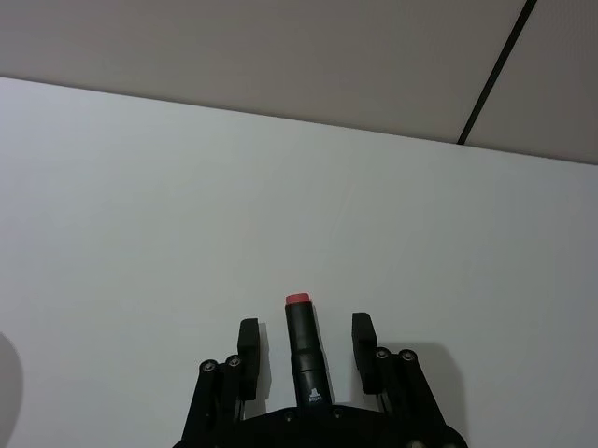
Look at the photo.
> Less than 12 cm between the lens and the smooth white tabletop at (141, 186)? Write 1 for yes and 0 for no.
0
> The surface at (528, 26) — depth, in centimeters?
Maybe 18.1 cm.
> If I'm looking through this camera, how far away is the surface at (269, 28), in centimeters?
I'd estimate 22.2 cm.
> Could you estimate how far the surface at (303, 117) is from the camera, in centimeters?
Estimated at 28.0 cm.
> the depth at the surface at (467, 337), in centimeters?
The surface at (467, 337) sits about 19.4 cm away.
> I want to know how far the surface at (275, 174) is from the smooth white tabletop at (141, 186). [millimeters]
Close to 86 mm.
